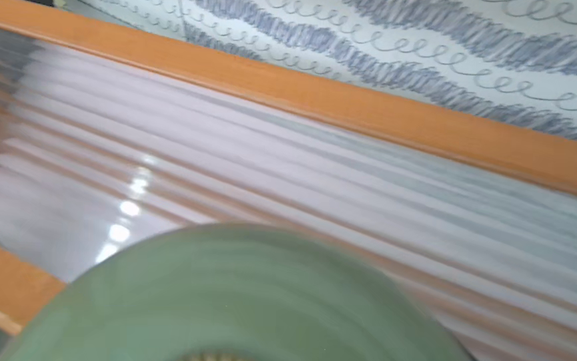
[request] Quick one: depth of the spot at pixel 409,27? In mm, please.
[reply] 315 millimeters.
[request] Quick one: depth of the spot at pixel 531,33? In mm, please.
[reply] 278 millimeters.
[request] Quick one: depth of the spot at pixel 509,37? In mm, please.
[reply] 285 millimeters.
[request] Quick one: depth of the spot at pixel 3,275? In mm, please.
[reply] 158 millimeters.
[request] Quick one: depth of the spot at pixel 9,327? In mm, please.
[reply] 151 millimeters.
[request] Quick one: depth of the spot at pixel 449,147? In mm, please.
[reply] 196 millimeters.
